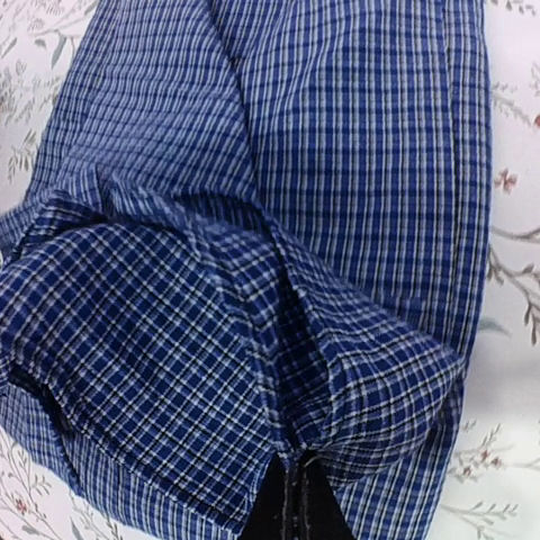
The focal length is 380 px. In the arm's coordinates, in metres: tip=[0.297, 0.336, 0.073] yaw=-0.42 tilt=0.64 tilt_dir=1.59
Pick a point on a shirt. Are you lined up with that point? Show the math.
Shirt: pixel (239, 280)
Spot straight below the gripper: (341, 408)
Offset right in the image ≈ -0.025 m
Offset up in the image ≈ 0.053 m
Image right, in the arm's axes = (cos(yaw), sin(yaw)) = (cos(-0.42), sin(-0.42)) = (0.913, -0.408)
Image up, in the arm's axes = (-sin(yaw), cos(yaw)) = (0.408, 0.913)
Move = offset right × image right + offset up × image up = -0.025 × (0.913, -0.408) + 0.053 × (0.408, 0.913) = (-0.001, 0.059) m
Target = tip + move = (0.297, 0.336) + (-0.001, 0.059) = (0.296, 0.395) m
Distance to move = √((-0.001)² + 0.059²) = 0.059 m
Lined up (within 0.02 m)? 0.059 ≥ 0.02, so no
